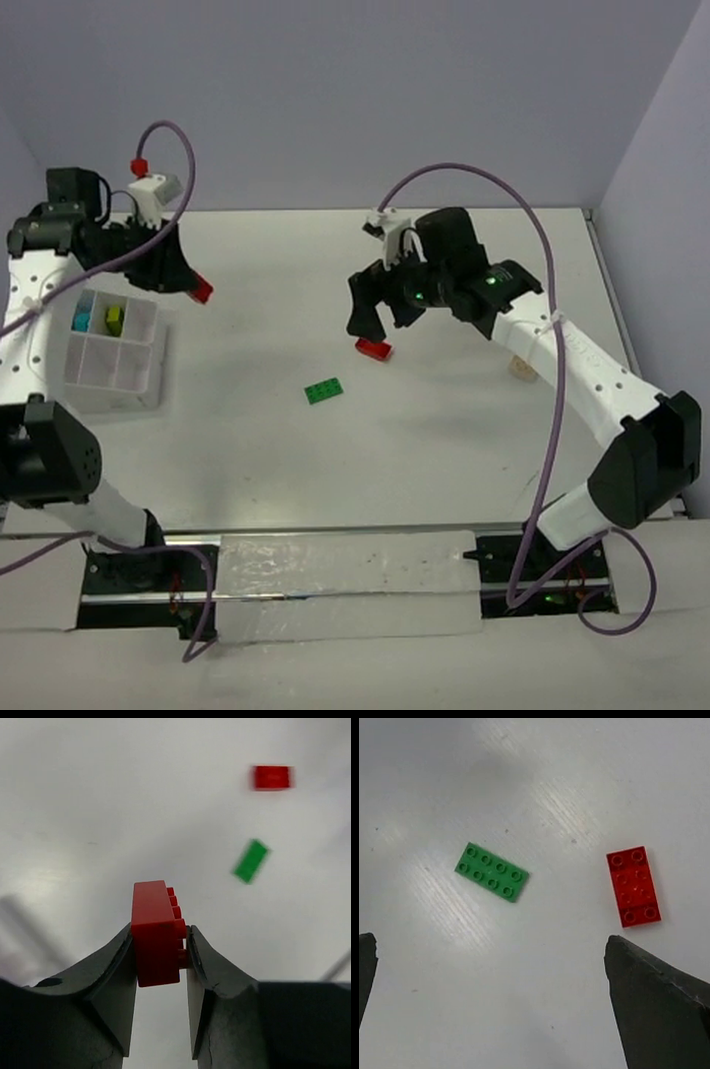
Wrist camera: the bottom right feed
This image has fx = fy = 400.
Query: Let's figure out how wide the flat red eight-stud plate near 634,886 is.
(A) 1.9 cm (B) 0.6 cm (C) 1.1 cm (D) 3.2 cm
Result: D
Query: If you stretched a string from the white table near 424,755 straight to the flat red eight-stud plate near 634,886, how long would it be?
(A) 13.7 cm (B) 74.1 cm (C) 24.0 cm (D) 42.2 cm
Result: C
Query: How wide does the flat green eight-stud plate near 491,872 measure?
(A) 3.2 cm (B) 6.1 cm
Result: A
